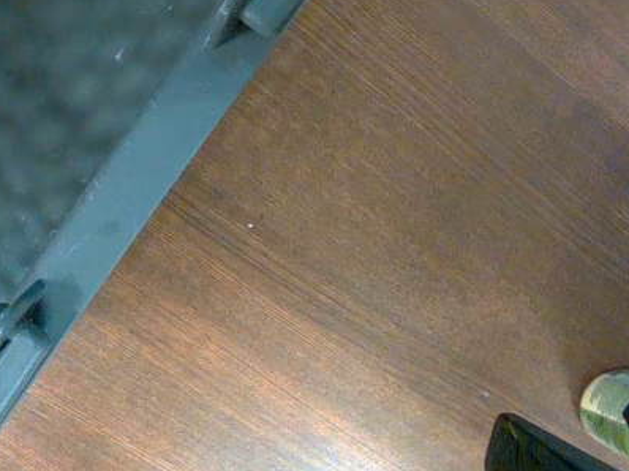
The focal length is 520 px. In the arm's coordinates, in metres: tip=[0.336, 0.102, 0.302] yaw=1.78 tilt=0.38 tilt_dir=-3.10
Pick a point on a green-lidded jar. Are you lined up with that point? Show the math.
Green-lidded jar: pixel (618, 388)
Going straight down, the gripper lands at: (210, 276)
Error right in the picture: about 0.331 m
Error up in the picture: about -0.087 m
Picture right, in the arm's axes = (cos(yaw), sin(yaw)) = (cos(1.78), sin(1.78)) = (-0.208, 0.978)
Picture up, in the arm's axes = (-sin(yaw), cos(yaw)) = (-0.978, -0.208)
Move = error right * picture right + error up * picture up = 0.331 * (-0.208, 0.978) + (-0.087) * (-0.978, -0.208) = (0.016, 0.342) m
Goal = tip + move = (0.336, 0.102) + (0.016, 0.342) = (0.352, 0.444) m
Length of the move = sqrt(0.016^2 + 0.342^2) = 0.342 m
Lined up (within 0.02 m)? 0.342 >= 0.02, so no
